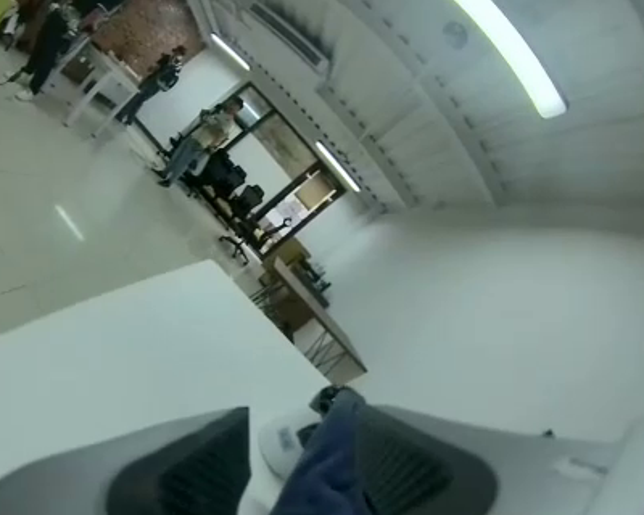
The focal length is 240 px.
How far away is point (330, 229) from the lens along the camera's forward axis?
4.637m

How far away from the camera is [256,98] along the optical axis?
426.0cm

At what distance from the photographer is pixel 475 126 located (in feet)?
6.575

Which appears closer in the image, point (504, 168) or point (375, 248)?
point (504, 168)

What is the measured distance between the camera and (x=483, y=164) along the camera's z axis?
6.913 ft

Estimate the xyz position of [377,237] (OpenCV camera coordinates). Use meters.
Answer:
(0.933, -0.344, 4.096)

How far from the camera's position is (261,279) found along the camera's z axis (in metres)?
3.927

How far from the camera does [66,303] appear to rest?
2.373 feet

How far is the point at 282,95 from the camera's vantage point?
14.022ft

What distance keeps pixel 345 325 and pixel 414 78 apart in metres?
2.408

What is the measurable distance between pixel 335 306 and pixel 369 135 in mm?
2683

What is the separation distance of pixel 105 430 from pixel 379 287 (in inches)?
102.83

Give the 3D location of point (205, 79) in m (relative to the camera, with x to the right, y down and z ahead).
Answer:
(-2.210, -3.669, 4.052)

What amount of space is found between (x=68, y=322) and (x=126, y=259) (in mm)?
1680

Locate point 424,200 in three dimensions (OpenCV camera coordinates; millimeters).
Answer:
(1608, -915, 3745)

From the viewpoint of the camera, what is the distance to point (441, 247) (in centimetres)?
242.3

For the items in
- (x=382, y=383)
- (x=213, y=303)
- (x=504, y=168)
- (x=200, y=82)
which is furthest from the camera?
(x=200, y=82)

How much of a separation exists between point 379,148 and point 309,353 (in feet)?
10.504

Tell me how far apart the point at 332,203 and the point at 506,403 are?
4.120m

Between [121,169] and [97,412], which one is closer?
[97,412]

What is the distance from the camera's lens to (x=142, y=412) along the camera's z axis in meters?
0.123

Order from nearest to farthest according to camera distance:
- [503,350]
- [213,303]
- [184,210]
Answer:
[213,303] < [503,350] < [184,210]
